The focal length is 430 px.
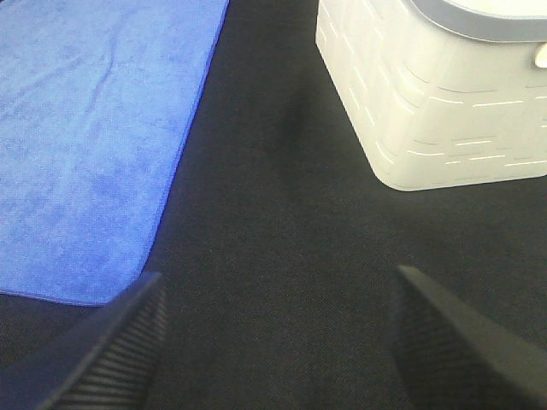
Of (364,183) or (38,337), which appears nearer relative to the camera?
(38,337)

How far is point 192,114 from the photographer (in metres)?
0.492

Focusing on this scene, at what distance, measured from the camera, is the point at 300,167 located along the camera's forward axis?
45.4cm

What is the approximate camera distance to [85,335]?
8.5 cm

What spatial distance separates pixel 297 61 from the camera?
57.4 centimetres

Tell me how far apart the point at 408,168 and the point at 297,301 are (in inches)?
6.39

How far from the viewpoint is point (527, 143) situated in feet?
1.288

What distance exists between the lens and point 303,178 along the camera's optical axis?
1.458ft

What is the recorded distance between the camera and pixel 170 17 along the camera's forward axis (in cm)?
61.4

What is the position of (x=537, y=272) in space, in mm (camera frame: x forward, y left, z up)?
(388, -237, -74)

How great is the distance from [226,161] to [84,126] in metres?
0.161

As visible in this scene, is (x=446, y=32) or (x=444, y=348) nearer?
(x=444, y=348)

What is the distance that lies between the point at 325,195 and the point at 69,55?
0.373 m

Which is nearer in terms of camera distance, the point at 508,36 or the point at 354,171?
the point at 508,36

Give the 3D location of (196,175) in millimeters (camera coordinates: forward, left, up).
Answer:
(438, 79, 15)

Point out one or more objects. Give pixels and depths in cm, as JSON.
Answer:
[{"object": "towel", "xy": [86, 137], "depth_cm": 45.8}]

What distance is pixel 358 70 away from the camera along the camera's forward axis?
0.439 m

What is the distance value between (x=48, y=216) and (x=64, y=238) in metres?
0.031
